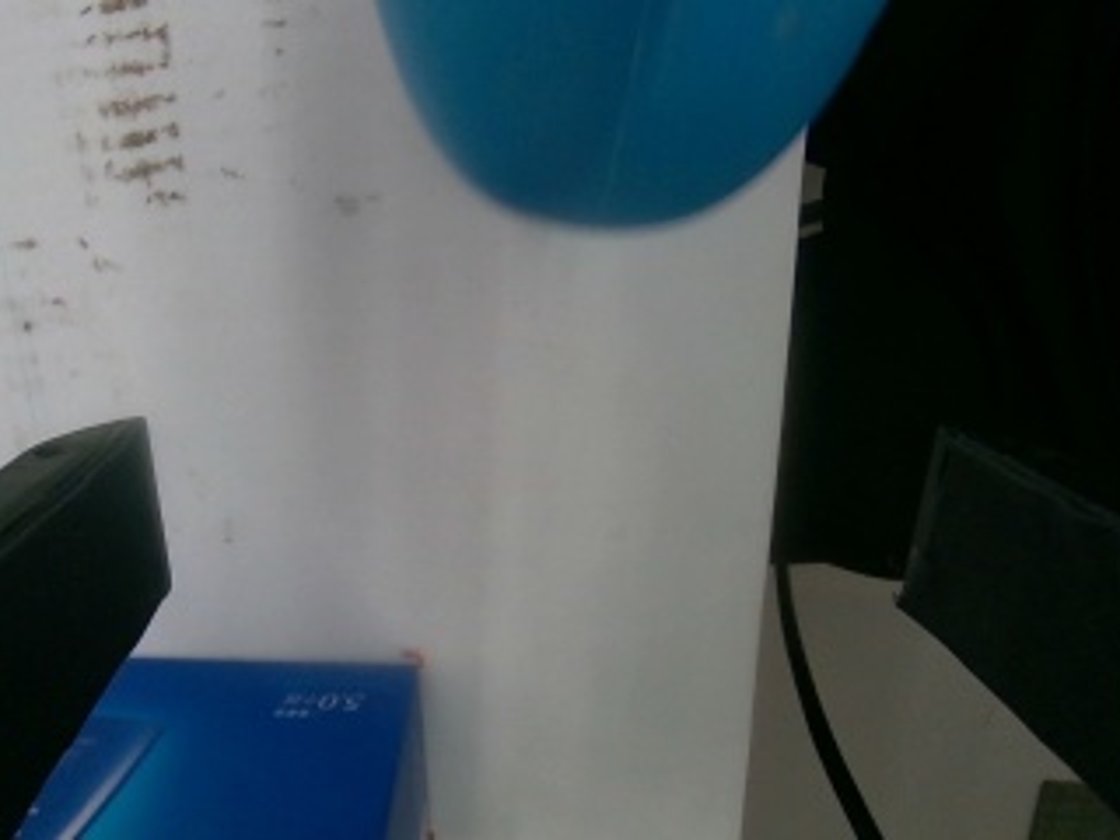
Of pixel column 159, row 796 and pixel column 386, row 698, pixel column 386, row 698 is lower.
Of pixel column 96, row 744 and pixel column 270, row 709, pixel column 270, row 709 is lower.
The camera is 28.3 centimetres above the work surface.
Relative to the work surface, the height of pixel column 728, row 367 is 0.0 centimetres.
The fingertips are 17.5 centimetres off the work surface.
